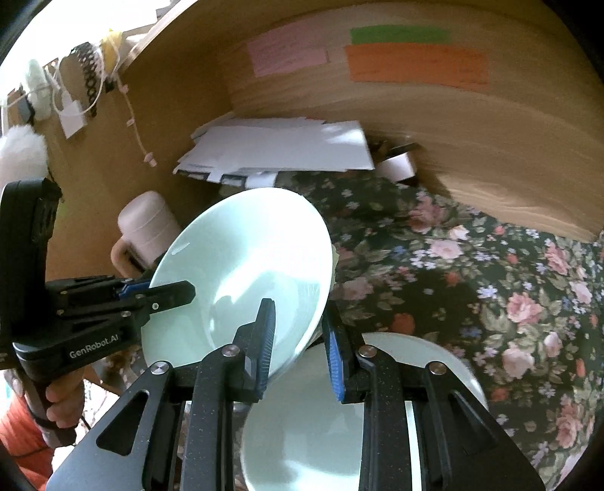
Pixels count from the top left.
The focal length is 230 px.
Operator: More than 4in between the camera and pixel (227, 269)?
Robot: Yep
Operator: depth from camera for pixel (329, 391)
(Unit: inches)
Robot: 6.8in
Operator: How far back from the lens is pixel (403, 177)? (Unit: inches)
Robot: 10.9in
